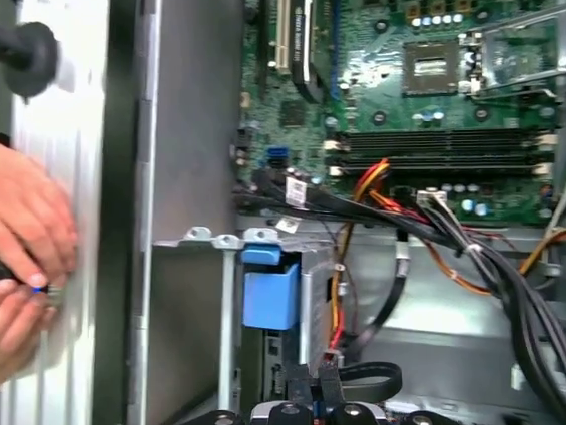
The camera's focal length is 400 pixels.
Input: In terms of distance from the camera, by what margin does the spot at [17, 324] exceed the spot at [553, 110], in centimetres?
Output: 9.4 cm
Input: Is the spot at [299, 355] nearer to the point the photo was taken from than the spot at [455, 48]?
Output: yes
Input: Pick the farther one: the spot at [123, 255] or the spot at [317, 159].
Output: the spot at [317, 159]
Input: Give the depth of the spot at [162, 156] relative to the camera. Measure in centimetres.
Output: 24.4 cm
